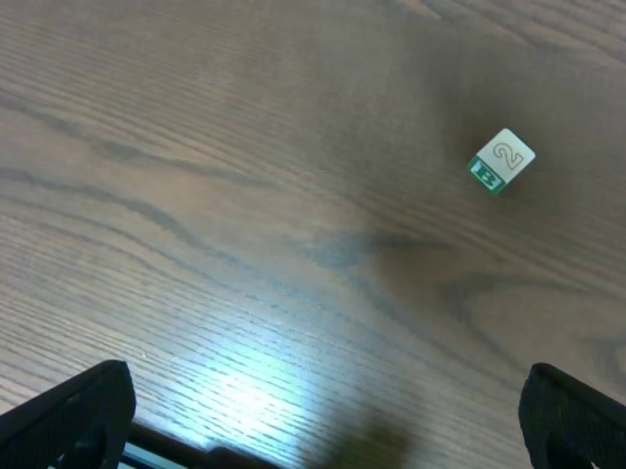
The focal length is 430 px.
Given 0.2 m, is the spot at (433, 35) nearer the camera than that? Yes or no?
no
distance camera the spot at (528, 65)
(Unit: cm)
Close to 33.5 cm.
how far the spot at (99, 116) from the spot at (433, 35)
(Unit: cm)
That's roughly 28.6 cm.
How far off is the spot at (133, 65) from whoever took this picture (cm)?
Roughly 36.3 cm.
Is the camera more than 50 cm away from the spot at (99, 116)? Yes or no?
no
